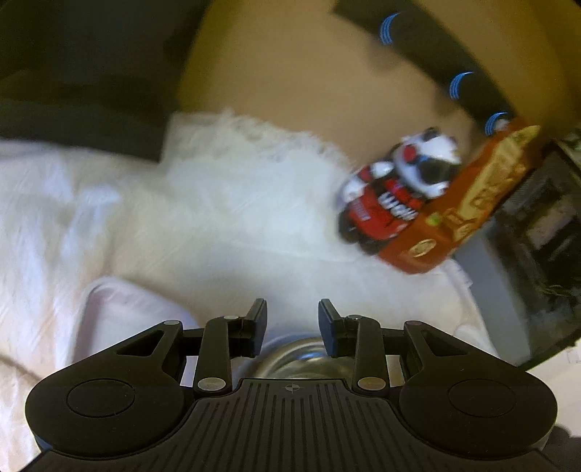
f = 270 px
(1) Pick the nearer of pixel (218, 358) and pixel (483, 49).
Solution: pixel (218, 358)
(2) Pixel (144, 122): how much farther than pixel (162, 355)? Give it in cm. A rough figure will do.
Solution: about 16 cm
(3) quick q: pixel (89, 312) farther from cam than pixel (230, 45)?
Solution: nope
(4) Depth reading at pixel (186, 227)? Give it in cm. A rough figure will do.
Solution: about 31 cm
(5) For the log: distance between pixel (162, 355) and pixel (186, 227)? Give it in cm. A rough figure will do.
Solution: about 26 cm
